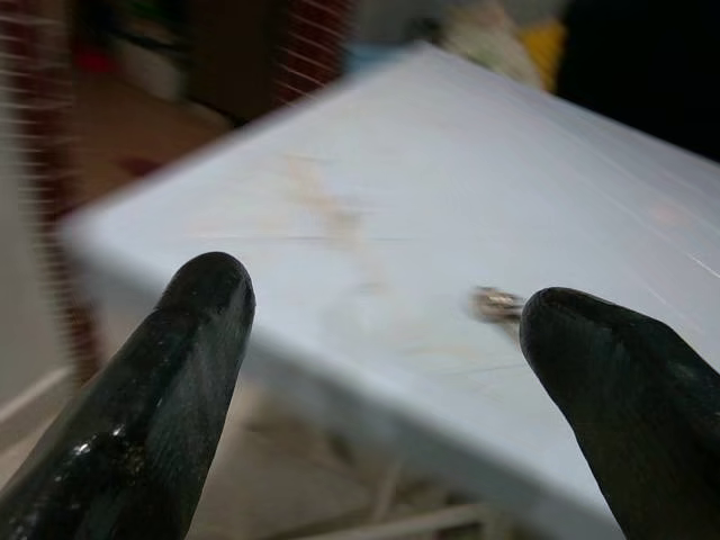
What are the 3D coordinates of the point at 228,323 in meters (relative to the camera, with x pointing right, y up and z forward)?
(-0.025, -0.011, 0.085)

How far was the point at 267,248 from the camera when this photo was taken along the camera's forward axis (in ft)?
0.874

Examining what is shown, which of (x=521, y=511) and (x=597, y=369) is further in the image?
(x=521, y=511)

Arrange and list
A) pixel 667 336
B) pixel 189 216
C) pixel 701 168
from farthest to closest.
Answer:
pixel 701 168, pixel 189 216, pixel 667 336

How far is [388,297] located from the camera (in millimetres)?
263

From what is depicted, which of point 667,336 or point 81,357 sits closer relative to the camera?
point 667,336

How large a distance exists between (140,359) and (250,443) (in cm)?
91.1

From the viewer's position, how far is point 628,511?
7.2cm

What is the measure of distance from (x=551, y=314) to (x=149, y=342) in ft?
0.245

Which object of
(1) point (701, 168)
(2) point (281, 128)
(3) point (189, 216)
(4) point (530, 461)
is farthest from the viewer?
(1) point (701, 168)

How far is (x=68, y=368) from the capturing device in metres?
0.872

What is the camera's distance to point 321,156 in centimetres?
37.5

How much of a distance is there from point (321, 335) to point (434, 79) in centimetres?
61.3

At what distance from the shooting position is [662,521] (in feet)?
0.212

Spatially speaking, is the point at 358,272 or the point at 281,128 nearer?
the point at 358,272

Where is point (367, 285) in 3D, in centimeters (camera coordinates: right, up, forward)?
(0.2, -1.1, 26.7)

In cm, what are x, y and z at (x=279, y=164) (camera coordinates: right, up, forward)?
(-6.4, 7.6, 34.4)

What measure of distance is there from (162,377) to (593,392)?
70 millimetres

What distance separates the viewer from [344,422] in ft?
0.772

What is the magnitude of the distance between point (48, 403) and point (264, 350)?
857 mm

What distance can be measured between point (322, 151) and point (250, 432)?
0.701 m

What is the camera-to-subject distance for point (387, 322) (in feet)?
0.812

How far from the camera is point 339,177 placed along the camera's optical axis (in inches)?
14.11
